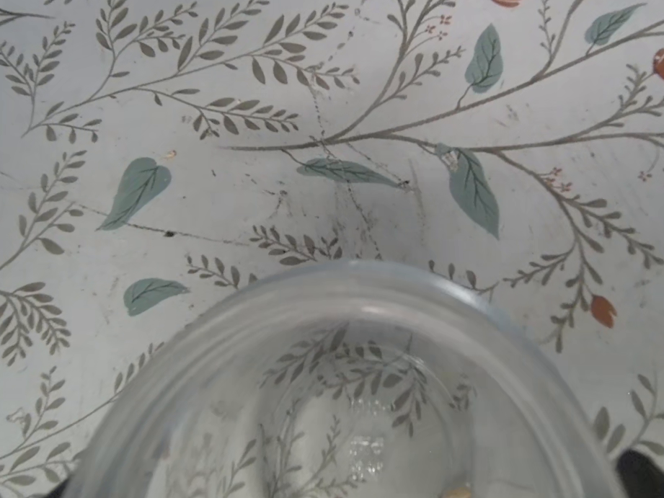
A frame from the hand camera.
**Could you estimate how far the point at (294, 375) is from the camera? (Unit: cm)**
17cm

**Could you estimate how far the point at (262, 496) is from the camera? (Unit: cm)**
16cm

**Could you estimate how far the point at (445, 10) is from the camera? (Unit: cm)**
20cm

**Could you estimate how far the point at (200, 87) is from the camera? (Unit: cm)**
20cm

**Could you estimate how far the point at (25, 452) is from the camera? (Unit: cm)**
18cm

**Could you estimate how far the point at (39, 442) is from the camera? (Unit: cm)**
18cm

